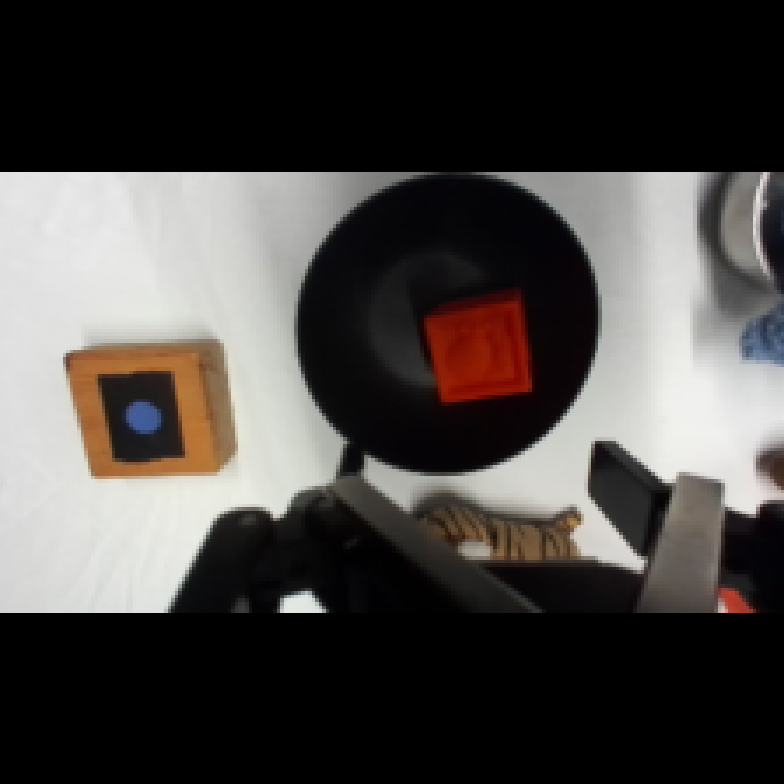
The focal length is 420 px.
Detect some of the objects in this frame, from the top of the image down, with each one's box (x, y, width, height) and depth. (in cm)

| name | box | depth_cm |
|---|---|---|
| metal pot | [718, 172, 66, 122] | 24.4 |
| black bowl | [298, 175, 300, 301] | 28.9 |
| red object | [424, 290, 108, 116] | 26.7 |
| wooden block | [66, 343, 168, 137] | 28.3 |
| tiger figurine | [420, 504, 161, 60] | 30.9 |

